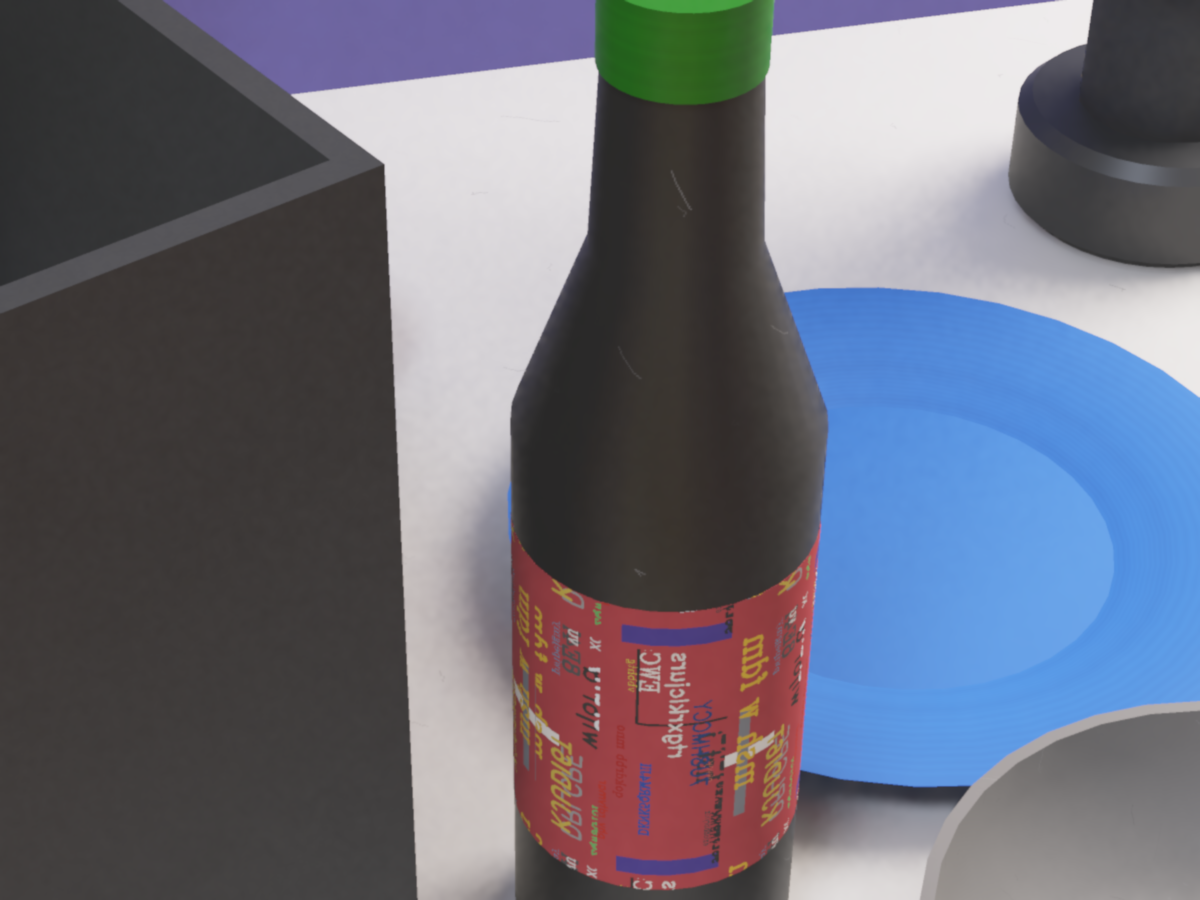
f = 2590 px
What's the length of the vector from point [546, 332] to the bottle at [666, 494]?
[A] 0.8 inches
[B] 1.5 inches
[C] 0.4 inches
[B]
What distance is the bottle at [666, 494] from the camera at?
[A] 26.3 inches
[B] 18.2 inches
[B]
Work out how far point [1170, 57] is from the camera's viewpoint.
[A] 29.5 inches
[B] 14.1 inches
[A]
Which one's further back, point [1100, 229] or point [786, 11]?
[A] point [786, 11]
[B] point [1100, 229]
[A]
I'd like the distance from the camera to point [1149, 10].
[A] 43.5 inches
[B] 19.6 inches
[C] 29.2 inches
[C]
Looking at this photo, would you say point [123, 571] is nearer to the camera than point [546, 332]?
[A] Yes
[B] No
[A]
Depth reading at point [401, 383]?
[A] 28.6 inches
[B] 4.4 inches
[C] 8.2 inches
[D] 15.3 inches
[A]
